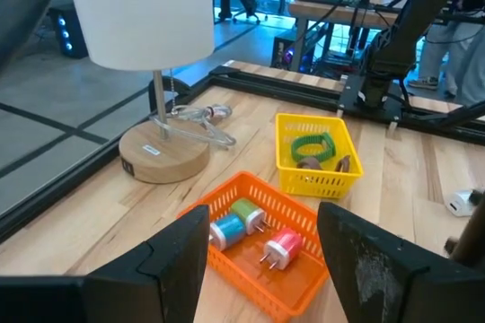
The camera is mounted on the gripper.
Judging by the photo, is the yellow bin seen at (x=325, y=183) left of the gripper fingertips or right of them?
right
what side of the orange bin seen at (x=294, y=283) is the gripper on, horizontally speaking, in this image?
left
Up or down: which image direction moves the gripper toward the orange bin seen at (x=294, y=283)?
down
